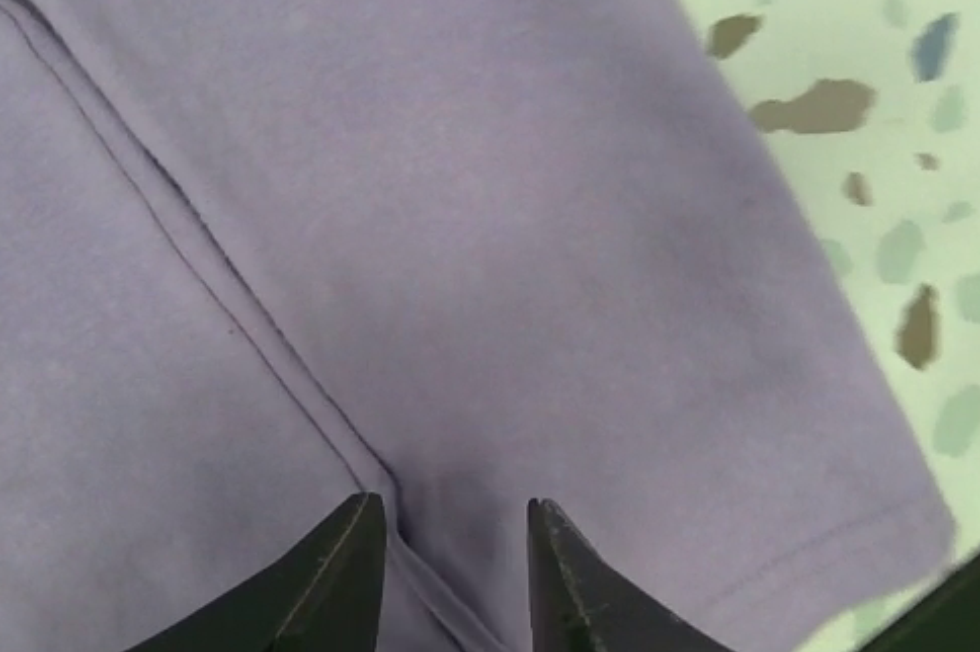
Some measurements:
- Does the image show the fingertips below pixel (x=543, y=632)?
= no
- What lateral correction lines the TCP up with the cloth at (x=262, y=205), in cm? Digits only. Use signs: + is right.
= -3.7
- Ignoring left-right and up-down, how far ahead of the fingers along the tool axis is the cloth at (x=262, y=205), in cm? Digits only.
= 4.7
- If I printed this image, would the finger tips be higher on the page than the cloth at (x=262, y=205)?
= no
